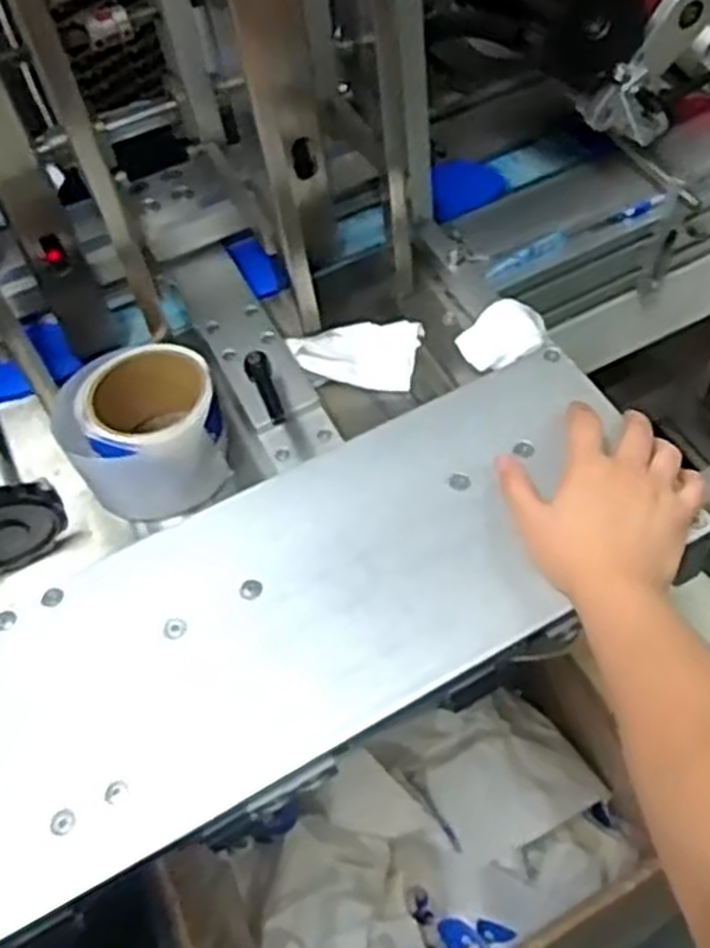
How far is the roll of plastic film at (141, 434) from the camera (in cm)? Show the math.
Edges: (52, 431), (226, 431)
Actual size ≈ 12.5 cm
Apparent size = 226 − 52 = 174 px
Focal length ≈ 930 px
Distance = focal length × actual size ÷ apparent size = 930 × 12.5 ÷ 174 = 66.8 cm
